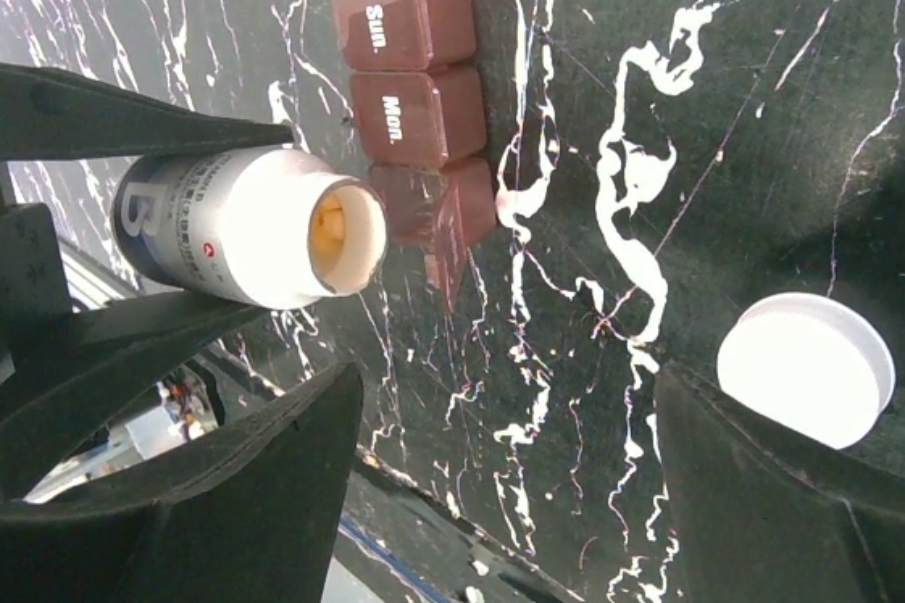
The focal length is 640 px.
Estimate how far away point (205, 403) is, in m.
0.52
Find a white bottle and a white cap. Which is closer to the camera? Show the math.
White bottle: at (262, 228), depth: about 17.9 cm
White cap: at (804, 358), depth: about 15.0 cm
Comparison: 15.0 < 17.9
Closer: white cap
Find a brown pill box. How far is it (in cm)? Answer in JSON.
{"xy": [402, 12], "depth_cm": 17.2}
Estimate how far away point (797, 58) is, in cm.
13.5
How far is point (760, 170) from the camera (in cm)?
15.0
